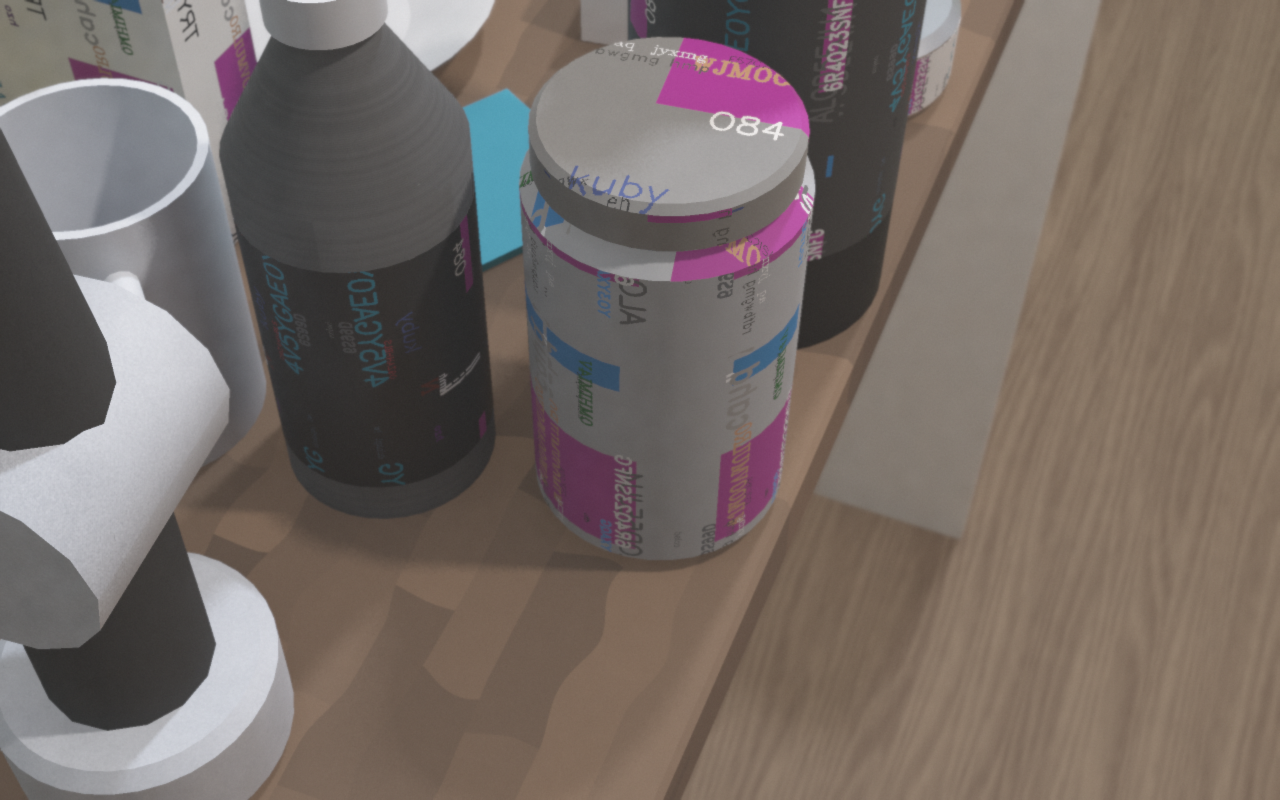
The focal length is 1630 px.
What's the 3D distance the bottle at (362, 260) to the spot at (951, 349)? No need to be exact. Approximately 100 centimetres.
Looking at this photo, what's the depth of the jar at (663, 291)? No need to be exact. Approximately 39 centimetres.
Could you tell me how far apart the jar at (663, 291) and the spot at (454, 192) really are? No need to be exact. Approximately 6 centimetres.
